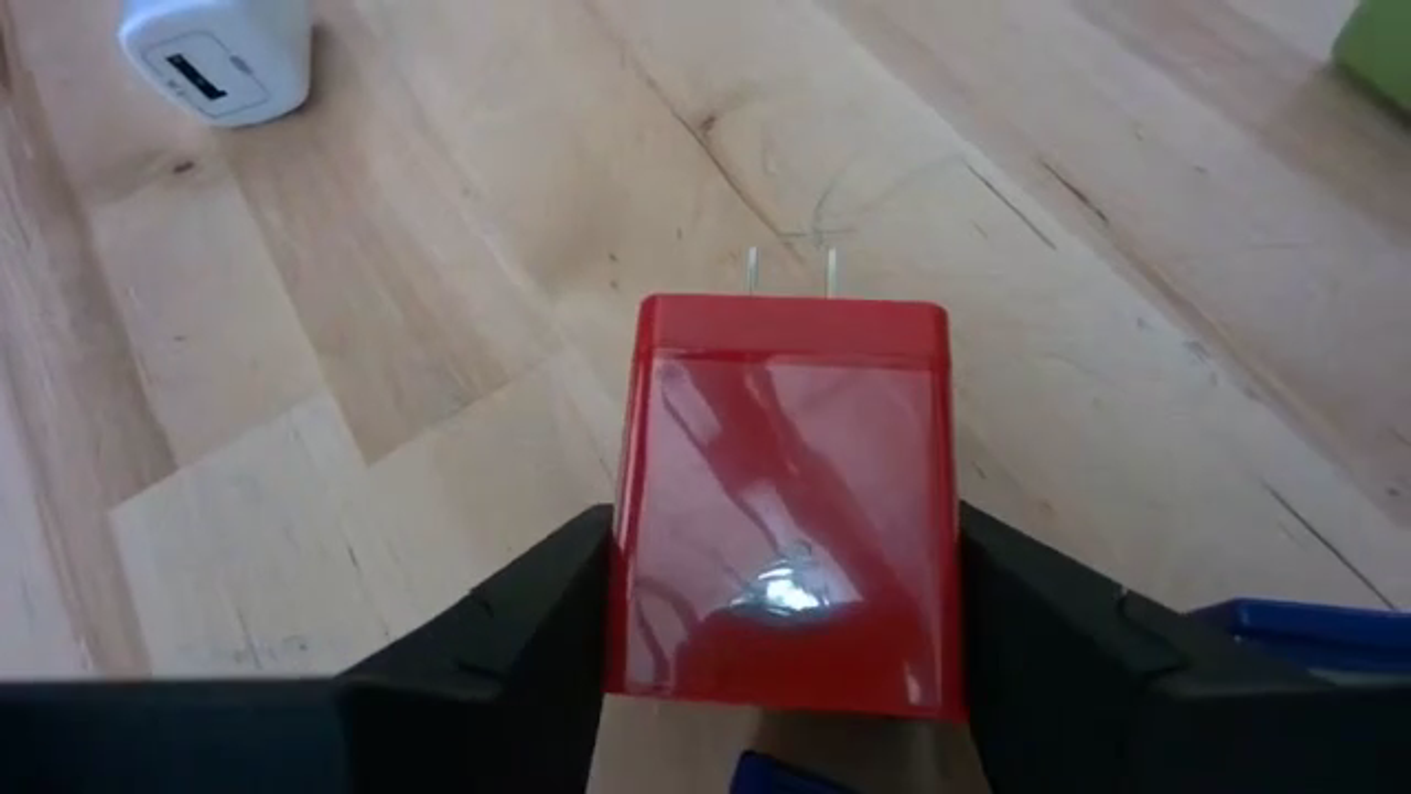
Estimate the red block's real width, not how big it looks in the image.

1.7 inches.

